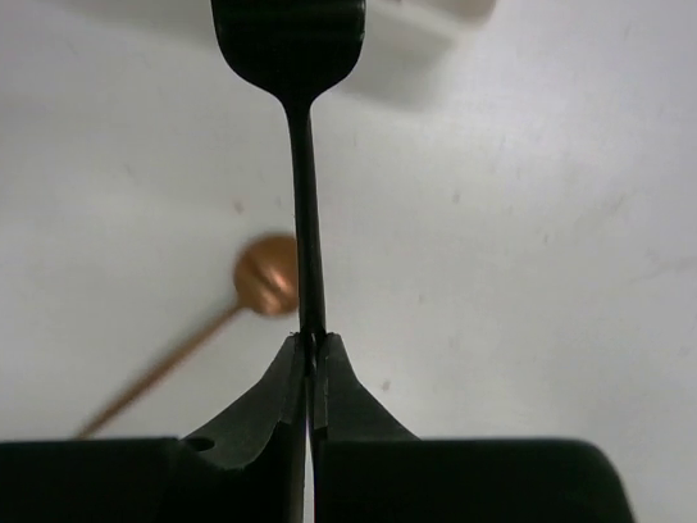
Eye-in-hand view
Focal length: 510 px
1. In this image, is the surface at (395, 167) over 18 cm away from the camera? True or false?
true
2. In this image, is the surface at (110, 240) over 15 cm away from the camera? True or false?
true
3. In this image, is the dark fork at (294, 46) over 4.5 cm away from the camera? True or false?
true
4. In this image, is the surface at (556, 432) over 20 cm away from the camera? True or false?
true
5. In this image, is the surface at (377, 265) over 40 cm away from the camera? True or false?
false
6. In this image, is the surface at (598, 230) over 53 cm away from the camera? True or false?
false
